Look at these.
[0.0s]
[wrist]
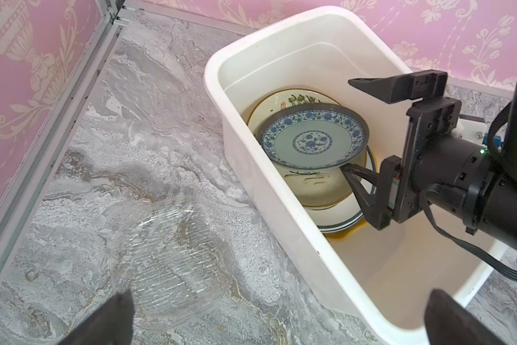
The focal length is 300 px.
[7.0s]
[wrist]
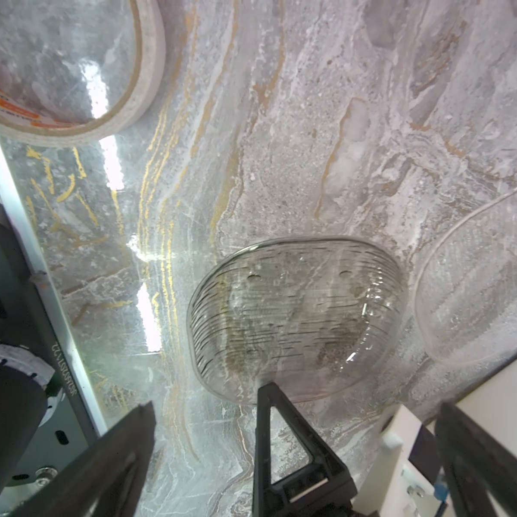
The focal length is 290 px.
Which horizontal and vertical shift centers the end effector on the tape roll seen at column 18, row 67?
4.6 in to the left and 3.9 in up
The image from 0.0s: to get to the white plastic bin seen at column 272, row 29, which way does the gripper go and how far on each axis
0.2 in to the left, 1.2 in up and 12.6 in forward
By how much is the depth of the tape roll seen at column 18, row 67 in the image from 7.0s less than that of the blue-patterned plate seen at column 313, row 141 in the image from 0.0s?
12.6 in
